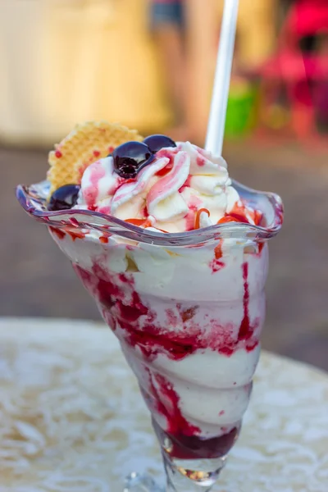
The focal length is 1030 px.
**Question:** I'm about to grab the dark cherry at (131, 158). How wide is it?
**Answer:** About 1.7 centimeters

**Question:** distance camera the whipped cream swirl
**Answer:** About 44.4 centimeters

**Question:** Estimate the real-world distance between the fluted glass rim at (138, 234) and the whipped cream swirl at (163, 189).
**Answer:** About 3.5 centimeters

